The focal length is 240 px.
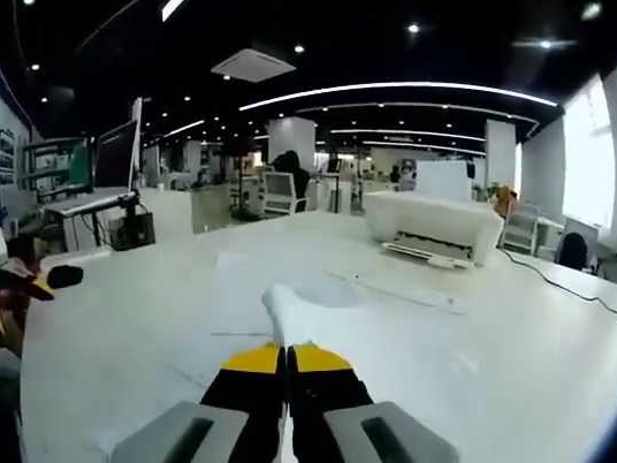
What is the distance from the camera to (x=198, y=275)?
438 mm

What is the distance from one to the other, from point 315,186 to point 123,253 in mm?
3123

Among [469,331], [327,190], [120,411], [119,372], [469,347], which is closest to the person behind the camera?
[120,411]

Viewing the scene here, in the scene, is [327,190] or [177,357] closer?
[177,357]

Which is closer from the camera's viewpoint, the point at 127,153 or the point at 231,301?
the point at 231,301

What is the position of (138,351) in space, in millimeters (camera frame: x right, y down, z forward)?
(-203, 148, 215)

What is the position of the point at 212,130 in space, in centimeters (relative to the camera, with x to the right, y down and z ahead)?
(-214.0, -232.0, 488.2)

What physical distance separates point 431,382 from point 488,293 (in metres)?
0.316

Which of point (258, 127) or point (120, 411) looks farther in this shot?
point (258, 127)

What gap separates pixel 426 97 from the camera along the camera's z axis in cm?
401.8

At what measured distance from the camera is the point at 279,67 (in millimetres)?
2856

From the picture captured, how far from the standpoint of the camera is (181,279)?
0.414 metres

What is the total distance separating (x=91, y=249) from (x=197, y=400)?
0.599 metres

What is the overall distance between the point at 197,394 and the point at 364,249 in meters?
0.553

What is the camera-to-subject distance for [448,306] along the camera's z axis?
36.4 cm

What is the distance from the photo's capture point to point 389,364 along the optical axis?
244 mm

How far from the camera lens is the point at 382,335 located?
29.9cm

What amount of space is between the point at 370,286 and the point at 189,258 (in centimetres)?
40.3

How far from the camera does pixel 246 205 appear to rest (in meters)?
4.716

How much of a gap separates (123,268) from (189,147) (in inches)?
208.58

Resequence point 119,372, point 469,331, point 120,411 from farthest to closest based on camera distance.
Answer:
point 469,331 > point 119,372 > point 120,411

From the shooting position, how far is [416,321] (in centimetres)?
32.9

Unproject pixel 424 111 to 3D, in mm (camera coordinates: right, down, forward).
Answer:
(2777, -2805, 4741)
